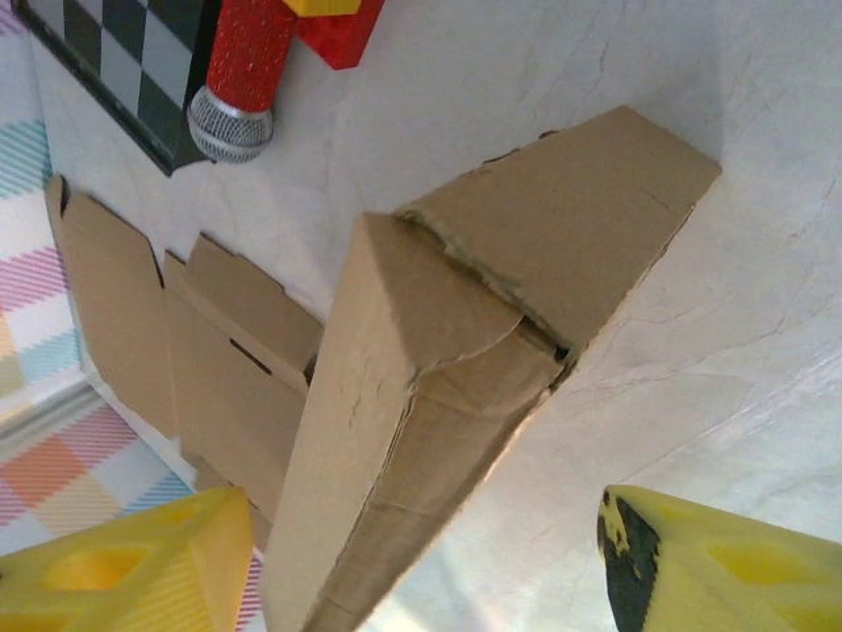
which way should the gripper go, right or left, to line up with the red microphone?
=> left
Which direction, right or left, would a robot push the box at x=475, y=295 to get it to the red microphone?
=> left
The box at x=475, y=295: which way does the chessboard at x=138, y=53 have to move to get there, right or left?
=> right
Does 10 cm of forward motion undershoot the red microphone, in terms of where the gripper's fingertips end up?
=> Yes
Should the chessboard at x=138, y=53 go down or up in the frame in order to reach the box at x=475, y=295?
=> down
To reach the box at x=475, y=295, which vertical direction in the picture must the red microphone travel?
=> down
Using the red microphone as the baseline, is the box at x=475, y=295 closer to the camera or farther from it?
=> closer
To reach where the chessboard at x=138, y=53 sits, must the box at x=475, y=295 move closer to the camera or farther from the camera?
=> farther
